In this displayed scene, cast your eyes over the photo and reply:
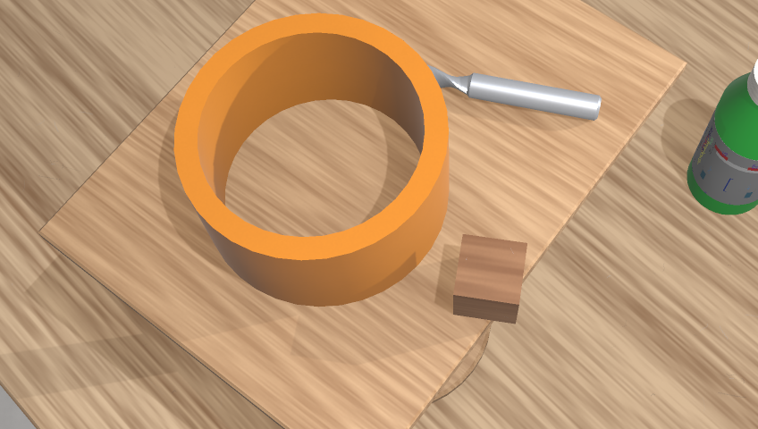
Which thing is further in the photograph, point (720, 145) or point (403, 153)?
point (720, 145)

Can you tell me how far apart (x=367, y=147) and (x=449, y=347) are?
8.3 cm

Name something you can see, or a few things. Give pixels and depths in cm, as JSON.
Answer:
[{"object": "cube", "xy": [489, 278], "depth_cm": 36.2}]

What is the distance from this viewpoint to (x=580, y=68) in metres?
0.416

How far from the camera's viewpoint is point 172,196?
0.406 meters

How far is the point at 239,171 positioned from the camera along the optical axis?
16.08 inches

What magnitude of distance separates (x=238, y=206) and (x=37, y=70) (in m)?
0.340

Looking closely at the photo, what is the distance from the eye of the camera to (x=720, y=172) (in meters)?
0.581

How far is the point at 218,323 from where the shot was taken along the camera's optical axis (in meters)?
0.386

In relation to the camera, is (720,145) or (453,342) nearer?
(453,342)

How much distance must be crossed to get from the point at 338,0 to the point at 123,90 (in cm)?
28.1

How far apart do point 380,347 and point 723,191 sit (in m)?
0.294

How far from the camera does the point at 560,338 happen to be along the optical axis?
598mm

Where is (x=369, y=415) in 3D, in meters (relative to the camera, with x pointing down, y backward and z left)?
(0.069, -0.370, 0.003)

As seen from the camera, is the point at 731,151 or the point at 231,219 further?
the point at 731,151

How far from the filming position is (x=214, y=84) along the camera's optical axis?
36.8cm

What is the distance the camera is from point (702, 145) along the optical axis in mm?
591

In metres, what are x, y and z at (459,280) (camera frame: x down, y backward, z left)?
(0.022, -0.363, -0.027)
